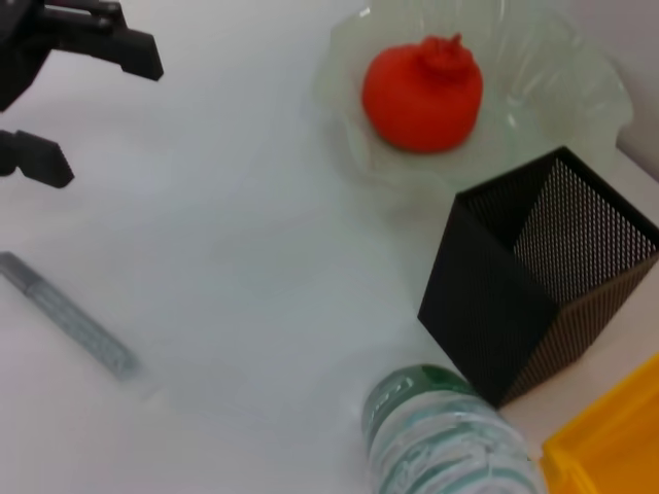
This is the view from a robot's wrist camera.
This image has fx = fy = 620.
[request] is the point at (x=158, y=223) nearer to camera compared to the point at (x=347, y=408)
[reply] Nope
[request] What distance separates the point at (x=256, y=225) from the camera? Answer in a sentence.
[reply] The range from the camera to the point at (x=256, y=225) is 41.3 centimetres.
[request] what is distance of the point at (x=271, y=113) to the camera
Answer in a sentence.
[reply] The point at (x=271, y=113) is at a depth of 48.0 centimetres.
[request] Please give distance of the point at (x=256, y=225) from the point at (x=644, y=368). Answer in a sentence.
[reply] The point at (x=256, y=225) and the point at (x=644, y=368) sit about 24.9 centimetres from each other.
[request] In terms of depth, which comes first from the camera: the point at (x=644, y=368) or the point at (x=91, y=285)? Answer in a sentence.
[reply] Checking the point at (x=644, y=368) against the point at (x=91, y=285), the one with less depth is the point at (x=644, y=368).
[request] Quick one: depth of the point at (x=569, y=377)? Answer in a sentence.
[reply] The distance from the camera to the point at (x=569, y=377) comes out to 36.0 centimetres.
